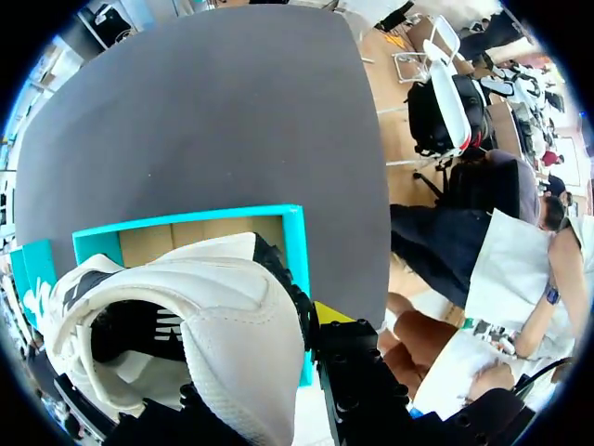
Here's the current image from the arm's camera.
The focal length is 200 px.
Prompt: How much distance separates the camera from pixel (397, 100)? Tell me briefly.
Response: Looking through the camera, pixel (397, 100) is about 1202mm away.

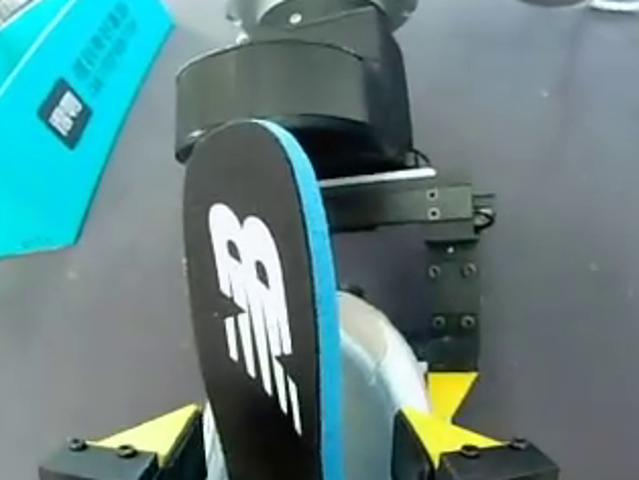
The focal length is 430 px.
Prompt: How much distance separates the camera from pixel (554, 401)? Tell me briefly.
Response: Looking through the camera, pixel (554, 401) is about 182mm away.

